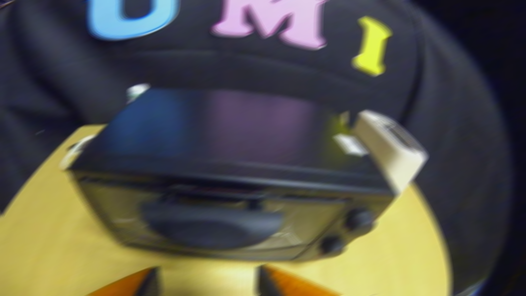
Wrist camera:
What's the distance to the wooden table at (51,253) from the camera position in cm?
15.5
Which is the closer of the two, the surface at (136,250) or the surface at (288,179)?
surface at (288,179)
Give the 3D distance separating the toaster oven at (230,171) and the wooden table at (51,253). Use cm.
33.3
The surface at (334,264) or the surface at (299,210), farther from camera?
surface at (334,264)
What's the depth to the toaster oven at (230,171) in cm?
16.1
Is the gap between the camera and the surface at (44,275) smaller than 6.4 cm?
No.
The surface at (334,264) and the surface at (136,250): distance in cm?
31.4
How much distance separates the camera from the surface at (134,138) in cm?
17.6
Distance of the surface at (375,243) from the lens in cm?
33.8
